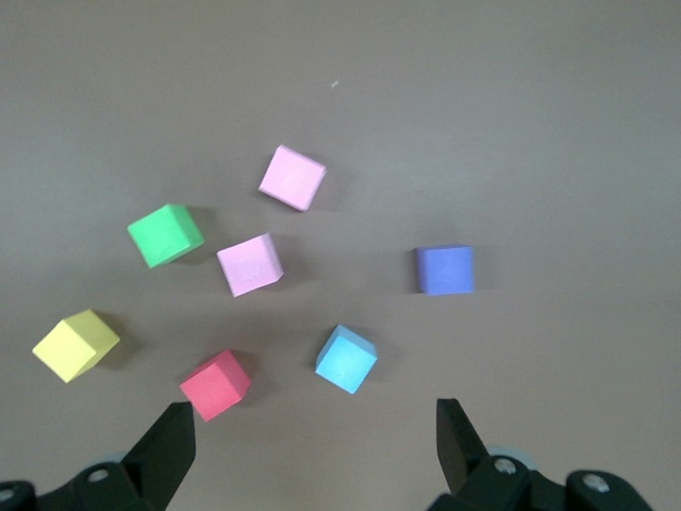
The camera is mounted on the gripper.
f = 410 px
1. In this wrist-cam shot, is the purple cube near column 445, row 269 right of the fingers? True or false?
true
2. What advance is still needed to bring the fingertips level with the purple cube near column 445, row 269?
Looks like 367 mm.
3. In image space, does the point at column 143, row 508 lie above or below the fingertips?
The point at column 143, row 508 appears below the fingertips in the picture.
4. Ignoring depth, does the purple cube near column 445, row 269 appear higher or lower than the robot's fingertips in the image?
In the image, the purple cube near column 445, row 269 appears higher than the robot's fingertips.
